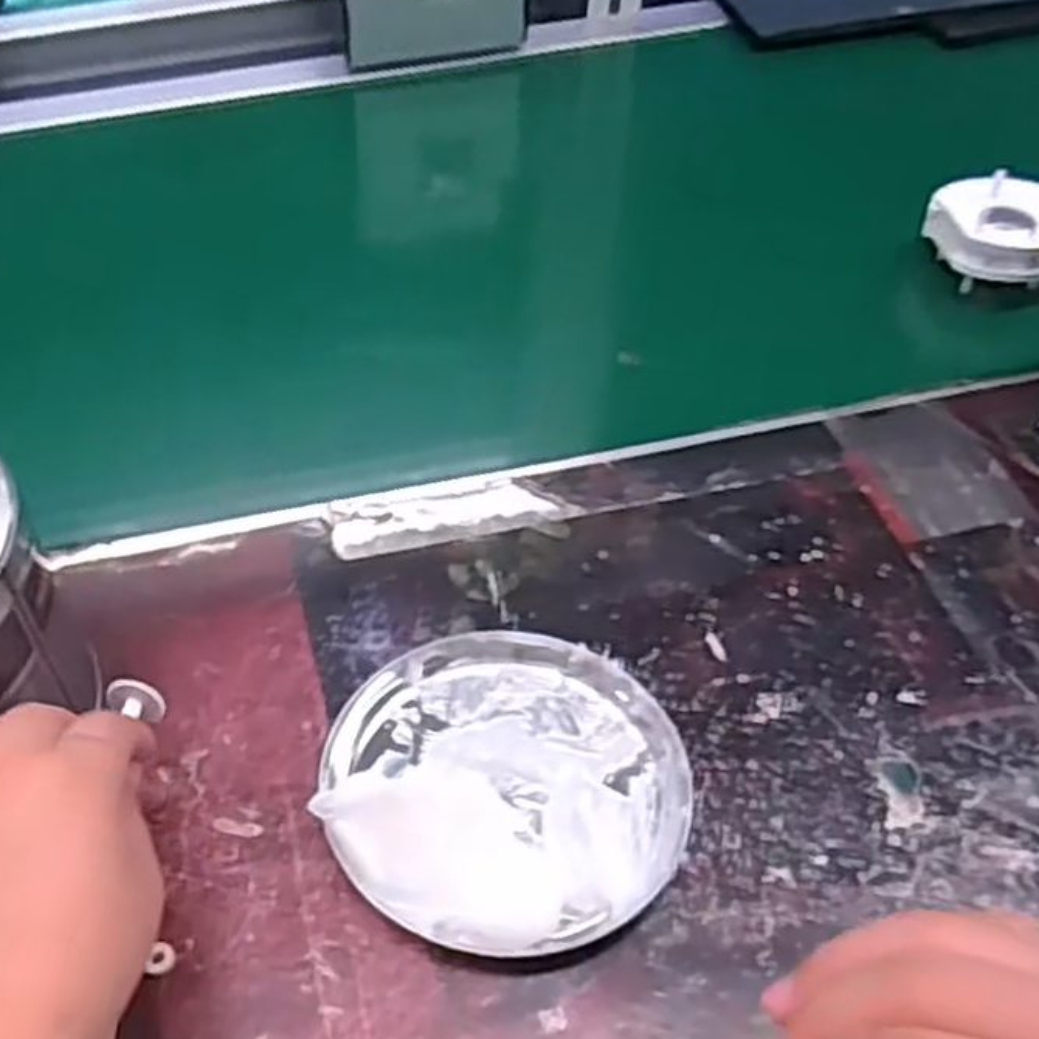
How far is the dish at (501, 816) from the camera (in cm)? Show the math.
Edge pixels: (309, 801), (692, 801)
Real size: about 13.7 cm
Apparent size = 692 - 309 = 383 px
Focal length: about 1070 px
Distance from the camera = focal length * real size / apparent size = 1070 * 13.7 / 383 = 38.3 cm
